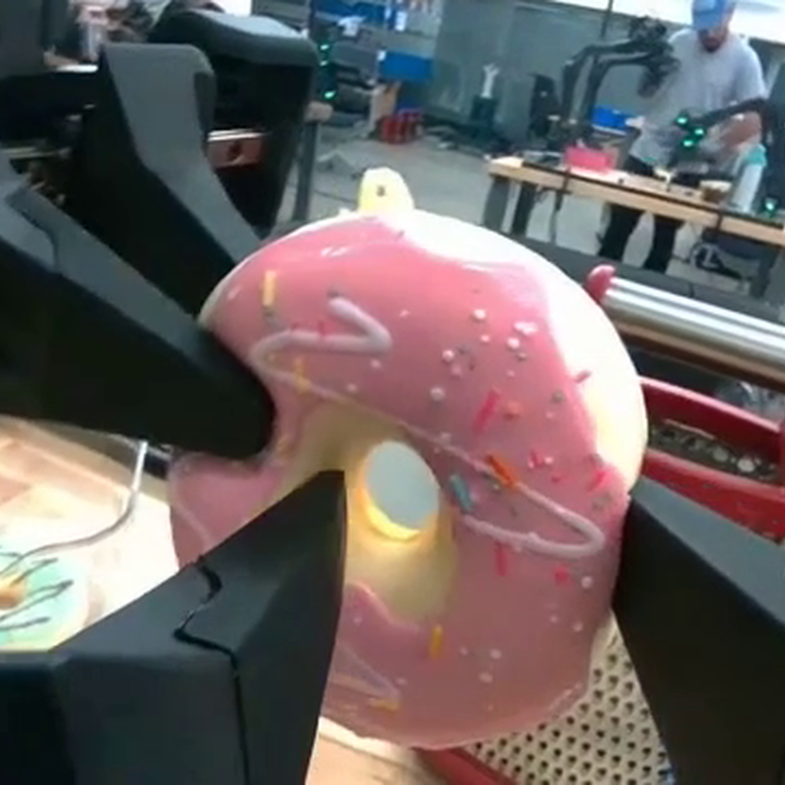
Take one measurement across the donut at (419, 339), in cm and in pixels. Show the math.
Actual size: about 7.7 cm
Edge pixels: (351, 729), (456, 221)
Size in the image = sqrt((456 - 351)^2 + (729 - 221)^2) = 519 px
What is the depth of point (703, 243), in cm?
349.7
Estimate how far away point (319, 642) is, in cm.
8.7
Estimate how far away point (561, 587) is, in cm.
9.2
